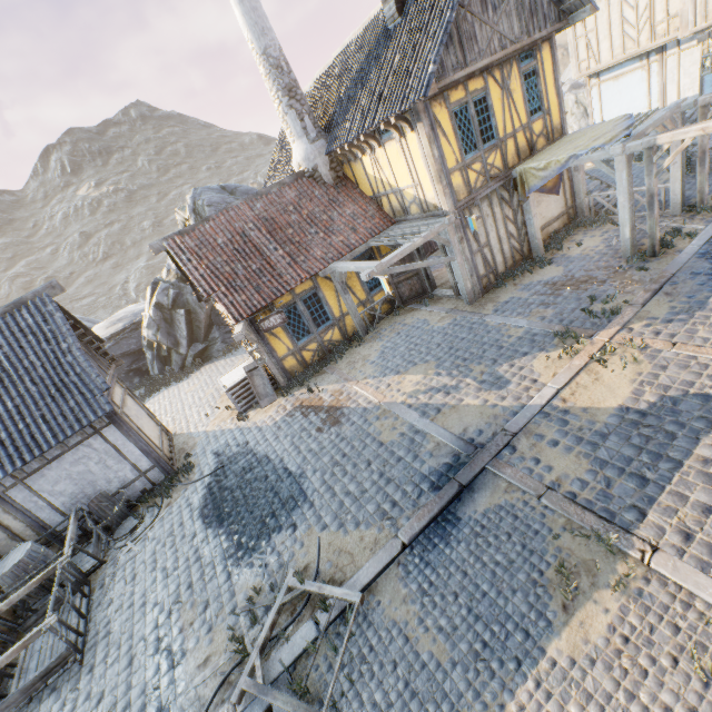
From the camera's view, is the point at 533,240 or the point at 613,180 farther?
the point at 613,180

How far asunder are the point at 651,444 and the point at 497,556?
299 centimetres

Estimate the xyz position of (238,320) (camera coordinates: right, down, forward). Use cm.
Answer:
(-351, -105, 1066)

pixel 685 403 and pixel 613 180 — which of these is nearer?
pixel 685 403

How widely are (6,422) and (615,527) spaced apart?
12421 millimetres

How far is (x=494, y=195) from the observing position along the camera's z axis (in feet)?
36.4

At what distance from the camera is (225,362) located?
17.5 m

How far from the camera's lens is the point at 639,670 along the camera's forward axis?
12.3 ft

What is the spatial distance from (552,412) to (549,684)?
4.20 meters

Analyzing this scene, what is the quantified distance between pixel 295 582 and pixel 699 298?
32.5ft

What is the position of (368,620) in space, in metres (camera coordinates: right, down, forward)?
(0.19, 3.90, 5.25)

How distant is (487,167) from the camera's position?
10664 millimetres

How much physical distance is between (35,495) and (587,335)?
14186 millimetres

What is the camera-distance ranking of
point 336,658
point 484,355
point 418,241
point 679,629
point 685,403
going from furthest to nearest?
point 418,241
point 484,355
point 685,403
point 336,658
point 679,629

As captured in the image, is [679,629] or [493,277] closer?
[679,629]

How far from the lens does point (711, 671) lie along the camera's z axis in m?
3.47

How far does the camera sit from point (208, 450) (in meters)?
11.2

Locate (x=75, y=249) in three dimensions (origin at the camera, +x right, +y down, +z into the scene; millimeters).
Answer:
(-49415, -18690, 62625)

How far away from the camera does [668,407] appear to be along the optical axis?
5926 mm

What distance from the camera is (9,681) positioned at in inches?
280

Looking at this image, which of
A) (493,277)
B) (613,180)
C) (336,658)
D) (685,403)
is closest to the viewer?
(336,658)

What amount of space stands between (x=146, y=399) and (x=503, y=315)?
17.0 metres

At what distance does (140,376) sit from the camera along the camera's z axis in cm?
2059
